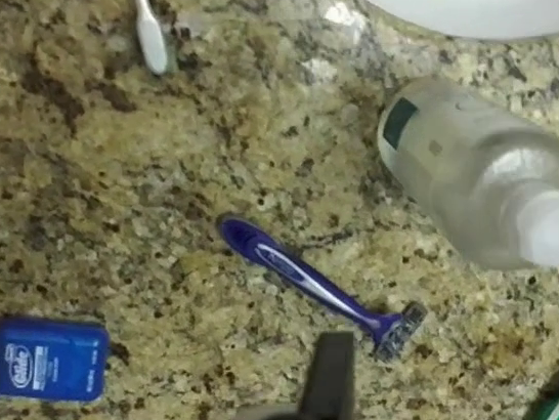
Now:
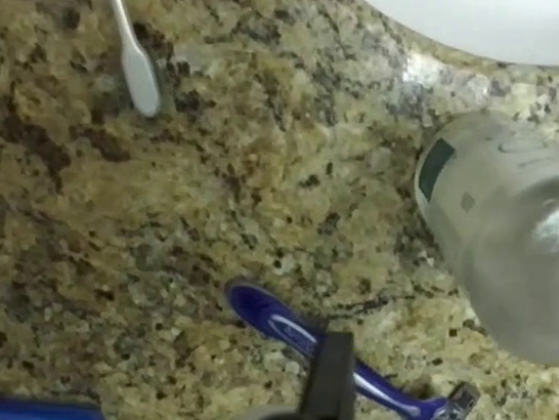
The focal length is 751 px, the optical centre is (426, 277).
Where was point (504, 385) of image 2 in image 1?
[446, 304]
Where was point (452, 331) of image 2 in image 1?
[404, 258]
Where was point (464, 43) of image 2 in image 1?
[419, 19]
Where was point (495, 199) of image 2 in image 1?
[457, 145]
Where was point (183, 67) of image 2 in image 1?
[185, 32]
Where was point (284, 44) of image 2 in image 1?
[271, 15]
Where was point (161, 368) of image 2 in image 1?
[159, 291]
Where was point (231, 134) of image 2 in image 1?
[225, 90]
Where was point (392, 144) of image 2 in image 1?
[359, 102]
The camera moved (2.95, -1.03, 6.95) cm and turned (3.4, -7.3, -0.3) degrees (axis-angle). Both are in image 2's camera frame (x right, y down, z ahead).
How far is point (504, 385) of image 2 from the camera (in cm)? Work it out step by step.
Match in image 1: (446, 304)
Lens distortion: small
Without the rotation = (446, 304) rotated by (-3.4, 7.3, 0.3) degrees = (543, 350)
Shift in x = 543 - 504 = 39 px
Pixels from centre = 543 - 426 = 117 px
Depth = (focal length · move right - pixels from centre · move ahead) / shift = (751 · 2.95 - 117 · 6.95) / 39 = (2215.45 - 813.15) / 39 = 1402.3 / 39 = 36.0 cm
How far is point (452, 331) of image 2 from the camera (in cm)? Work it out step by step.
Match in image 1: (404, 258)
Lens distortion: small
Without the rotation = (404, 258) rotated by (-3.4, 7.3, 0.3) degrees = (500, 303)
Shift in x = 500 - 452 = 48 px
Pixels from centre = 500 - 426 = 74 px
Depth = (focal length · move right - pixels from centre · move ahead) / shift = (751 · 2.95 - 74 · 6.95) / 48 = (2215.45 - 514.3) / 48 = 1701.15 / 48 = 35.4 cm
